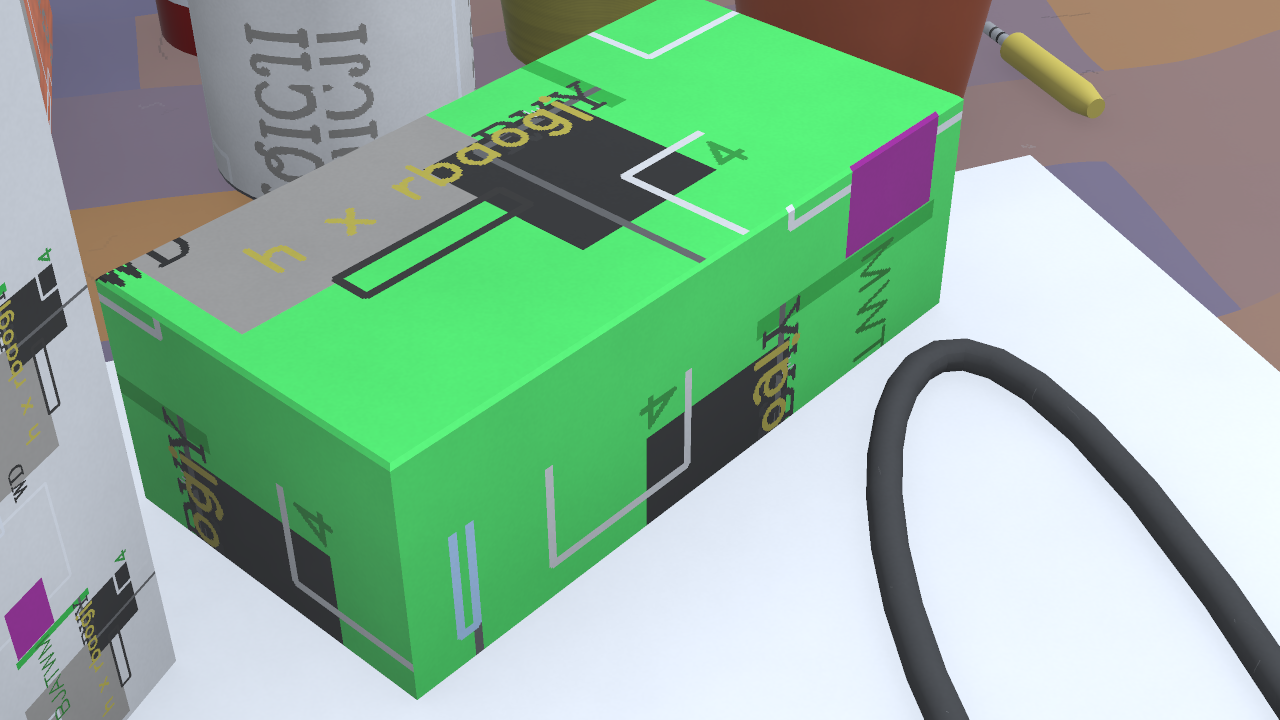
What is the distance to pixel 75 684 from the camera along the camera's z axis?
10.73 inches

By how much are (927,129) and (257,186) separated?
164 mm

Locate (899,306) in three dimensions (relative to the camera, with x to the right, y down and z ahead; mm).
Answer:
(55, -11, 370)

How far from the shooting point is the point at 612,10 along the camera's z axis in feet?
1.512

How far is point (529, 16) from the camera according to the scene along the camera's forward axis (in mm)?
469

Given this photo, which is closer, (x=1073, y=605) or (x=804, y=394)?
(x=1073, y=605)

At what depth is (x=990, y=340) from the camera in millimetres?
374

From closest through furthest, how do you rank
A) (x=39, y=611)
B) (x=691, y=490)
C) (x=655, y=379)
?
(x=39, y=611) → (x=655, y=379) → (x=691, y=490)

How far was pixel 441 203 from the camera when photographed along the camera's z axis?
12.65 inches

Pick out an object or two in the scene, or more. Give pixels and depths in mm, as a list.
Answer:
- box [528, 321]: 291 mm

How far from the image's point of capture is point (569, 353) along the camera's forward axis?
0.936 feet

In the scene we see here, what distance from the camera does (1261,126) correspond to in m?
0.454

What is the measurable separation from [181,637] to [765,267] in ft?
0.406

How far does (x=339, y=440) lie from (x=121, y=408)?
0.351 ft

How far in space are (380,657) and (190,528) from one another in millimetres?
54

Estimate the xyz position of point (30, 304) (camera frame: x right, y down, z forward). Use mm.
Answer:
(-85, -8, 241)

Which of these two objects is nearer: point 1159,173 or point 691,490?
point 691,490

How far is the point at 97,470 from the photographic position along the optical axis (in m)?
0.265
